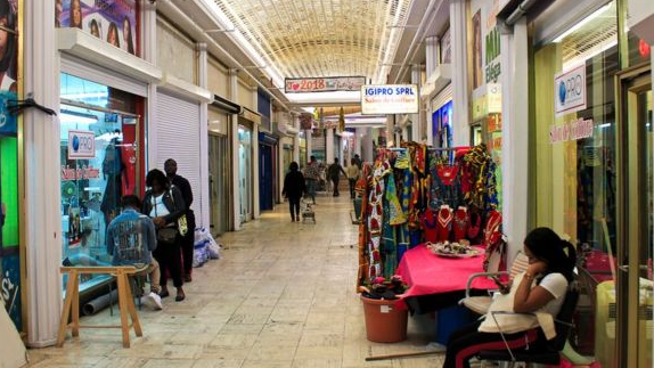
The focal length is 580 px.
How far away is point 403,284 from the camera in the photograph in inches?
186

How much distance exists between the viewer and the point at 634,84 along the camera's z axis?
2685mm

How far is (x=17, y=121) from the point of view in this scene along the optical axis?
14.2ft

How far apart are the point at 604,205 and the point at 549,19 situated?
1.45 meters

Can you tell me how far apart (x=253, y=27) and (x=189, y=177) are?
3497 millimetres

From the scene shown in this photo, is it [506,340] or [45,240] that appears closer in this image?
[506,340]

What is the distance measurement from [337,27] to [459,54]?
235 inches

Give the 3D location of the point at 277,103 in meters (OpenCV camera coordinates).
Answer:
(-1.62, -2.63, 18.99)

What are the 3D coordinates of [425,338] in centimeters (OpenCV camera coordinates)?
(77, 122, 462)

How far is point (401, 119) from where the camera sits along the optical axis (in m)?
16.8

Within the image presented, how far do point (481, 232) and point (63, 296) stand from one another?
3.72 meters

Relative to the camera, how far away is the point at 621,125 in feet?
9.21

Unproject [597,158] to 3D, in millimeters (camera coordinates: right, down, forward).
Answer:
(1499, -139, 3267)

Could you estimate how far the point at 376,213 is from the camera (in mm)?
5280

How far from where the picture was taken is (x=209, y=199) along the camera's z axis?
1015 cm

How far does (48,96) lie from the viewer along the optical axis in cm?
445

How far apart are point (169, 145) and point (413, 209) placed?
164 inches

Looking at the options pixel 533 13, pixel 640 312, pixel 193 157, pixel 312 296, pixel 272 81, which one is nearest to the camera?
pixel 640 312

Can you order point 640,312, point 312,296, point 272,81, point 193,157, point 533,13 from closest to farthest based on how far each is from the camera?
1. point 640,312
2. point 533,13
3. point 312,296
4. point 193,157
5. point 272,81

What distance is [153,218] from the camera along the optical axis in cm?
594

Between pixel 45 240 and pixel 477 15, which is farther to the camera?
pixel 477 15

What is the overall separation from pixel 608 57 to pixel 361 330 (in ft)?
9.26

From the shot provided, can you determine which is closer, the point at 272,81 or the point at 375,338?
the point at 375,338
